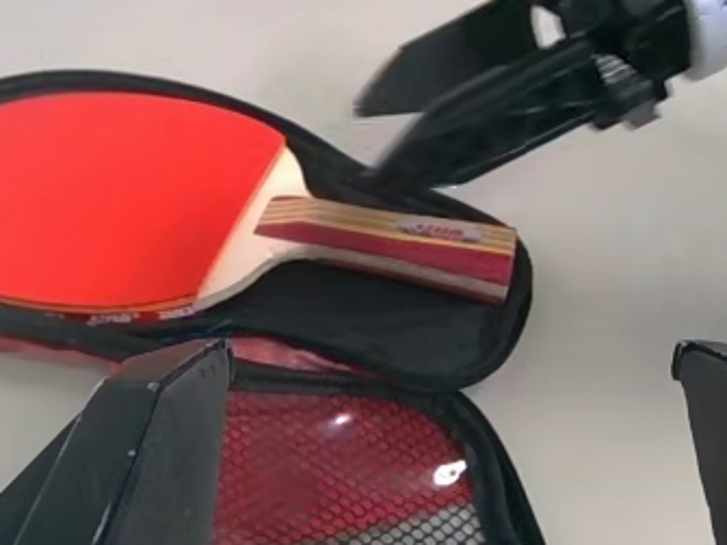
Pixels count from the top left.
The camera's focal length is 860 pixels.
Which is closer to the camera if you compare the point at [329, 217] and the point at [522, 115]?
point at [522, 115]

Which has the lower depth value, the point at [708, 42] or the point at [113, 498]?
point at [113, 498]

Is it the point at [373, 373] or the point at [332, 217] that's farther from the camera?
point at [332, 217]

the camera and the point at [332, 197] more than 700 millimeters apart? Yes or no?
No

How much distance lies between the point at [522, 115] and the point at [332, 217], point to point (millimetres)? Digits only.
109

